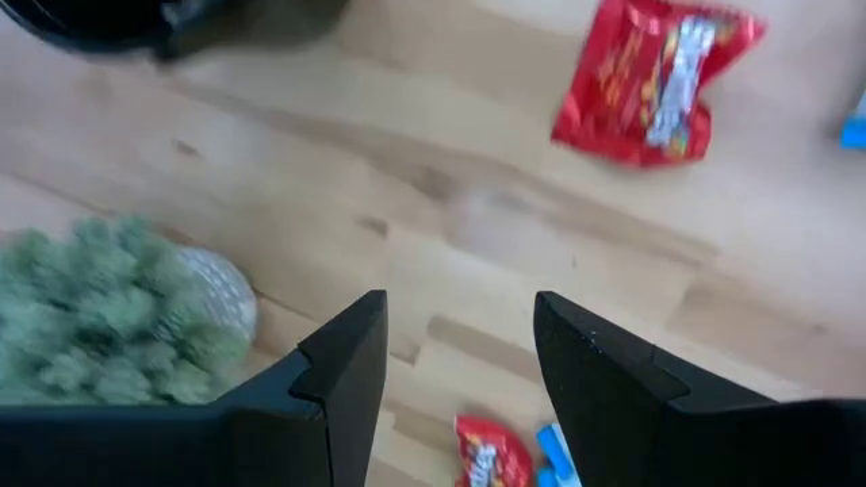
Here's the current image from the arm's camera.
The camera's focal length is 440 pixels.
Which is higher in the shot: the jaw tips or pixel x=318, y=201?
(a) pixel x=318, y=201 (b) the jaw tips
a
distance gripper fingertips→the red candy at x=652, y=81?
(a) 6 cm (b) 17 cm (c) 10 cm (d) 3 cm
b
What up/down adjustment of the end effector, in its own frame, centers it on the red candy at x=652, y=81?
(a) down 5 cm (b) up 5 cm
b
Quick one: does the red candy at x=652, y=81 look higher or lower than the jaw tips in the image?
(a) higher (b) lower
a
